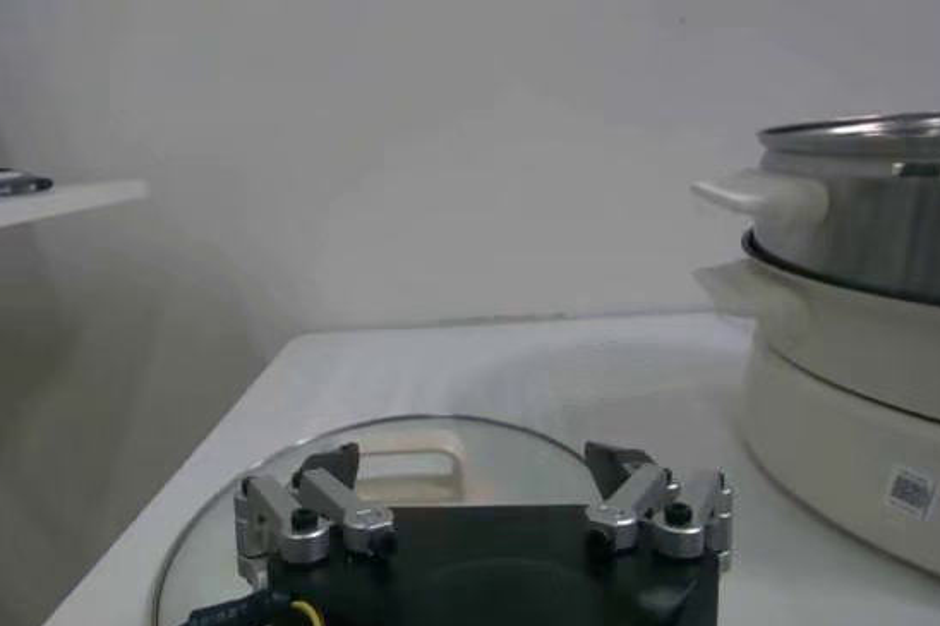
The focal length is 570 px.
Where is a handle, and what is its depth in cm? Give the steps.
Pixel: (757, 194)
Edge pixels: (691, 187), (828, 202)
Apparent span = √((828 - 691)² + (202 - 187)²) = 138 px
Physical span ≈ 7.7 cm
Depth = focal length × physical span / apparent span = 570 × 7.7 / 138 = 31.8 cm
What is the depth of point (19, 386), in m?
0.79
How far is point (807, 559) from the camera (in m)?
0.31
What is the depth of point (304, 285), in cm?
71.1
